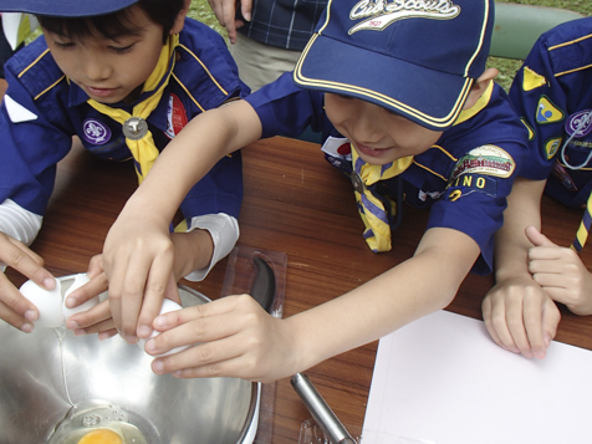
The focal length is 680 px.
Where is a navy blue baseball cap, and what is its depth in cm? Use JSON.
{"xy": [403, 31], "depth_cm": 66.4}
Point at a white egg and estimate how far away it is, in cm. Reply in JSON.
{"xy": [154, 333], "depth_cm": 58.8}
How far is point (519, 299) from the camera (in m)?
0.730
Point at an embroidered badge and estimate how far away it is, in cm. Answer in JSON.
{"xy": [398, 8], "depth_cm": 66.7}
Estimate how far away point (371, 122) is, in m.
0.712
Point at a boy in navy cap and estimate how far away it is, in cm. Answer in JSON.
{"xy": [379, 139], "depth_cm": 72.1}
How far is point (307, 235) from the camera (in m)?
0.827
